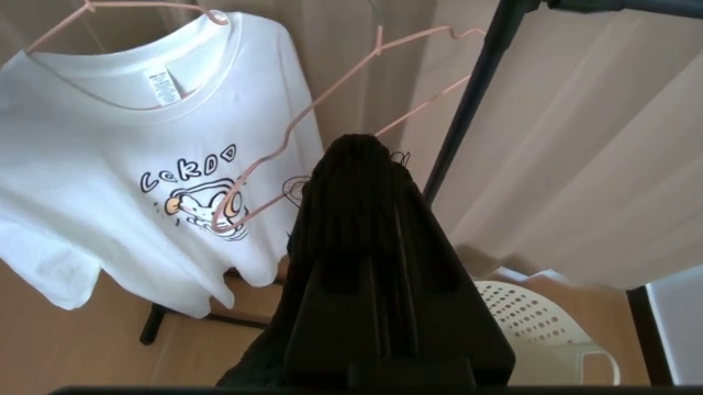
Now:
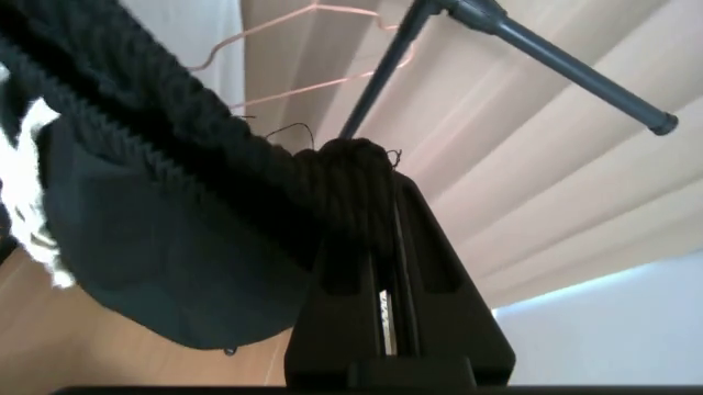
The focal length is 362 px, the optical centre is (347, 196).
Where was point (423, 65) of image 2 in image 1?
[506, 51]
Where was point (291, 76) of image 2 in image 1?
[362, 104]
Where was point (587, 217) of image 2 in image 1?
out of view
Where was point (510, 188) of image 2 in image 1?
[647, 156]
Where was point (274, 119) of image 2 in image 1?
hidden
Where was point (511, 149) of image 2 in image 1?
[640, 113]
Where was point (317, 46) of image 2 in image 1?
[383, 68]
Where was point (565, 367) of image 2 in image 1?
out of view
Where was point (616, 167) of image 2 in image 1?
out of view
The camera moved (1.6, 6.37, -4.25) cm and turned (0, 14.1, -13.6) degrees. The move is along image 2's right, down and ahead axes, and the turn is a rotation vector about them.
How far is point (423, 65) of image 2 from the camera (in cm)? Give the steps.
In image 1: (506, 51)
Lens distortion: small
With the camera's turn undone = (506, 51) rotated by (0, -14.1, 13.6) degrees = (435, 91)
Shift in y = 91 - 65 = 26 px
Pixels from centre = 91 - 196 = -105 px
Depth = (focal length · move down - pixels from centre · move ahead) / shift = (362 · 6.37 - (-105) · (-4.25)) / 26 = (2305.94 - 446.25) / 26 = 1859.69 / 26 = 71.5 cm
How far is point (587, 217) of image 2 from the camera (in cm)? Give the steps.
In image 1: out of view, so can't triangulate
Depth by eye ≈ 93.3 cm
